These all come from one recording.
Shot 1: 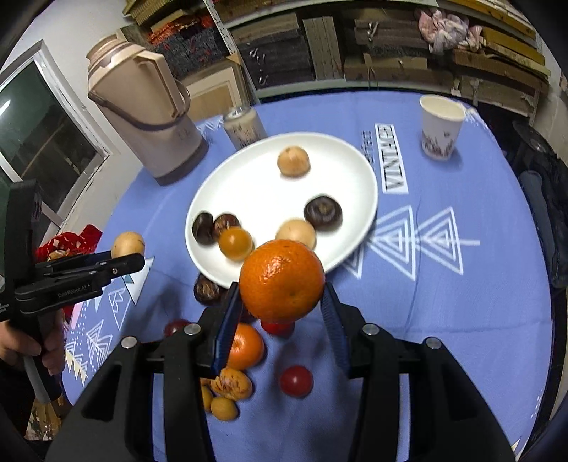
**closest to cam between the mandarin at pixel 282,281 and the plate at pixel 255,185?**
the mandarin

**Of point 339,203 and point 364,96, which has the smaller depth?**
point 339,203

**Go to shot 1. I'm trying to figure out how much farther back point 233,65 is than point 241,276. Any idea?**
84.5 cm

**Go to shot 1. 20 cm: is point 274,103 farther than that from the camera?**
yes

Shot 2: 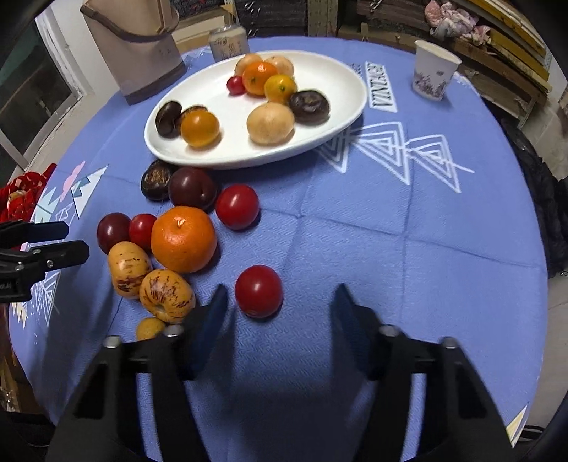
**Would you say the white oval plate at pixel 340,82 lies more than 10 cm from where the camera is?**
yes

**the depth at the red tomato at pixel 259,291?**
12.1 cm

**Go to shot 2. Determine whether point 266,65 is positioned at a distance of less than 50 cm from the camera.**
yes

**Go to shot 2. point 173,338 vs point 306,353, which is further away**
point 306,353

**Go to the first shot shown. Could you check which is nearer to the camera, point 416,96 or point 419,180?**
point 419,180

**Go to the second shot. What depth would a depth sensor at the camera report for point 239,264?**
15.5 cm

